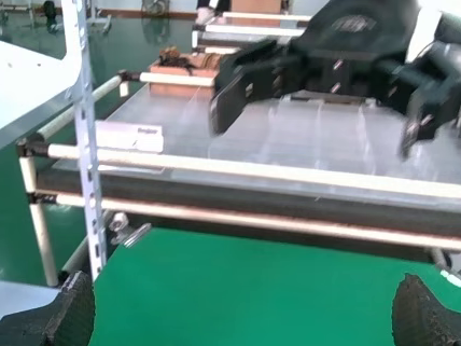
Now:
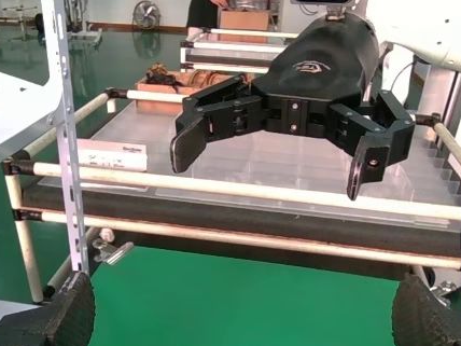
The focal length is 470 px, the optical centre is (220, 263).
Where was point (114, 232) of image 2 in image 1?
[128, 216]
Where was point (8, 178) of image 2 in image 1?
[22, 160]
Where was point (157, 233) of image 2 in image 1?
[173, 216]
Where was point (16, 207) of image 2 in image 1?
[31, 190]
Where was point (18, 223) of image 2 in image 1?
[33, 206]
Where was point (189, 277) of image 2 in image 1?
[207, 259]
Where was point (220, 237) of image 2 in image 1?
[237, 220]
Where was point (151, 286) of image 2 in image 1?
[169, 268]
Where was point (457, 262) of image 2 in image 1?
out of view
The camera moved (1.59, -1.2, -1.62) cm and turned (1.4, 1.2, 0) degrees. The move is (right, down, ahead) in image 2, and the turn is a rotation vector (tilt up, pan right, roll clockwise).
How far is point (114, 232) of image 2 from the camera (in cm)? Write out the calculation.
Match in image 1: (128, 216)
Lens distortion: small
Without the rotation = (128, 216) rotated by (-1.4, -1.2, 0) degrees = (118, 227)
Disparity in y = 227 - 232 = -5 px, too small to triangulate
Depth by eye ~ 112.6 cm
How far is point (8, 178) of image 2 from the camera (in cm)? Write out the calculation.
Match in image 1: (22, 160)
Lens distortion: small
Without the rotation = (22, 160) rotated by (-1.4, -1.2, 0) degrees = (11, 171)
Disparity in y = 171 - 178 = -7 px, too small to triangulate
Depth by eye ~ 108.1 cm
